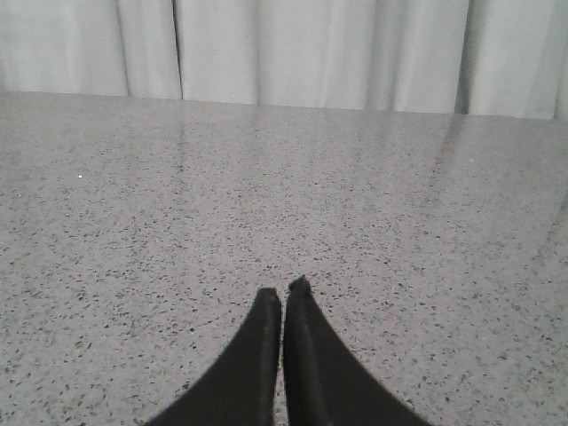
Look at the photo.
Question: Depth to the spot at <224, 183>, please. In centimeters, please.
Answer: Its depth is about 38.2 cm.

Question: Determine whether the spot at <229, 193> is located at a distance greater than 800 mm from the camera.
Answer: no

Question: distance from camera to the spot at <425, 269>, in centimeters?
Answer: I'd say 28.2 cm.

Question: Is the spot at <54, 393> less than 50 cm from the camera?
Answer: yes

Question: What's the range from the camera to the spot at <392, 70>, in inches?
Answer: Looks like 24.3 in.

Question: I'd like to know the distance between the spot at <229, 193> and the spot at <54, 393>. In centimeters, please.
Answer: I'd say 20.4 cm.

